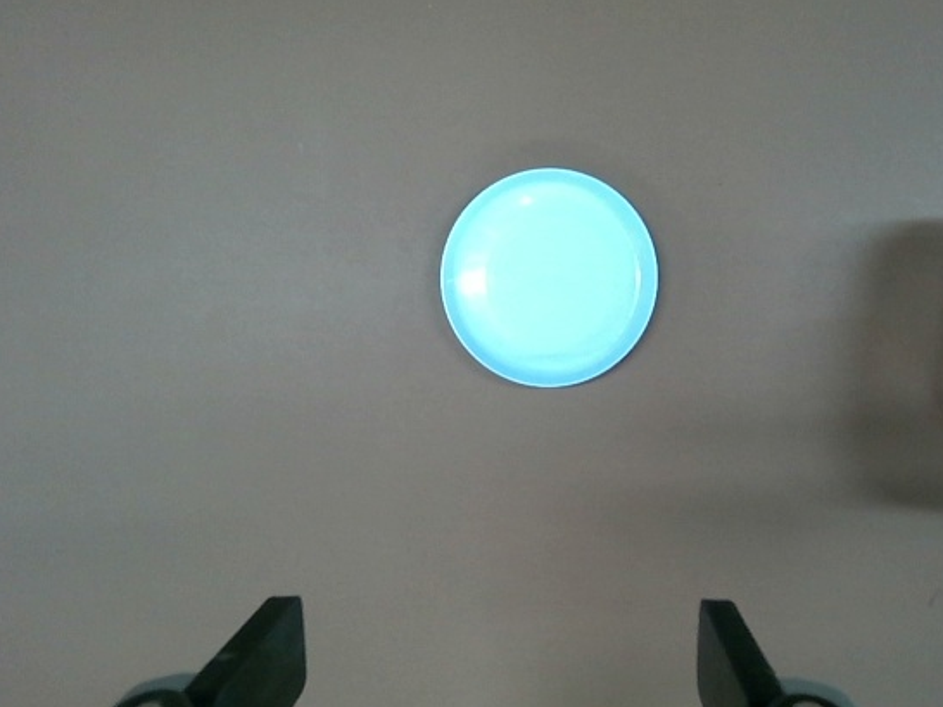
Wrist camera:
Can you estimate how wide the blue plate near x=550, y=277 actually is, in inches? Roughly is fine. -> 7 in or so.
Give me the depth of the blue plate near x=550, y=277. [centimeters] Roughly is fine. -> About 59 cm.
